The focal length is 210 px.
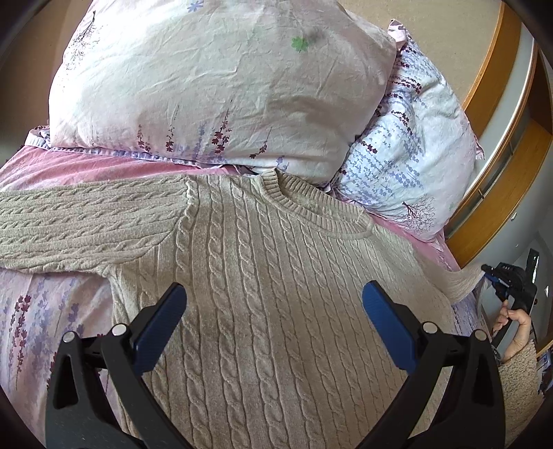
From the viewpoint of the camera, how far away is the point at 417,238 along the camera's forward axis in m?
0.45

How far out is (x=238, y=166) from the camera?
298mm

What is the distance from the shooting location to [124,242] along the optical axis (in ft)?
0.47

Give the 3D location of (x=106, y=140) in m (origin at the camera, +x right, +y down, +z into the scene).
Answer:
(-0.216, -0.109, 0.190)

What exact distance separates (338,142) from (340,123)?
32 mm

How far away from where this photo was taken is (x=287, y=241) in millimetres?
242

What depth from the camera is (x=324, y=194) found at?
0.35 metres

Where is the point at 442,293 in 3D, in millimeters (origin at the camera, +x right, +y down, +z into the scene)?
(349, 142, 325)

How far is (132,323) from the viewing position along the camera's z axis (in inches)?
2.64

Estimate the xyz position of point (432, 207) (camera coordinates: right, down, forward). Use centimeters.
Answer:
(34.6, -4.1, 37.5)

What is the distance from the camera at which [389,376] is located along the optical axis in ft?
0.51

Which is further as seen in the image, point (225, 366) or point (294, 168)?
point (294, 168)

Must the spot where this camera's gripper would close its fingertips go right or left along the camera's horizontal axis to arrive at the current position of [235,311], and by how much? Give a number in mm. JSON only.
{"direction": "left", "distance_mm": 31}

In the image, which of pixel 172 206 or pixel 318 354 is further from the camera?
pixel 172 206

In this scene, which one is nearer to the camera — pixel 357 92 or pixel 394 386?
pixel 394 386

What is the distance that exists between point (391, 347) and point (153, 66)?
11.80 inches

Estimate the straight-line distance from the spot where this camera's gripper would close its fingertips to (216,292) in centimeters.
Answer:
5.8

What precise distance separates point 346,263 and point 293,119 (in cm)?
19.5

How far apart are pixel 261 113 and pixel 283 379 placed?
26.4 centimetres

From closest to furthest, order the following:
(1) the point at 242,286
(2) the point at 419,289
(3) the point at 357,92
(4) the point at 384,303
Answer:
(4) the point at 384,303 < (1) the point at 242,286 < (3) the point at 357,92 < (2) the point at 419,289

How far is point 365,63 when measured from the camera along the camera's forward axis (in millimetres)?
226

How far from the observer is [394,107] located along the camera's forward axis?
0.29m

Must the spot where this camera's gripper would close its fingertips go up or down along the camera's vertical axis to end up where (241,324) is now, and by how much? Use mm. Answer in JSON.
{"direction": "down", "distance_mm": 40}

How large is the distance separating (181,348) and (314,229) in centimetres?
21.5

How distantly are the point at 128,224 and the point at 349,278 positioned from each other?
0.25 m

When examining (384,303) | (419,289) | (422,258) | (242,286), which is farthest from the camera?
(422,258)

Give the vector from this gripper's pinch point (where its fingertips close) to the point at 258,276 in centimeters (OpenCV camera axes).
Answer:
(-1.6, 1.1, 5.7)
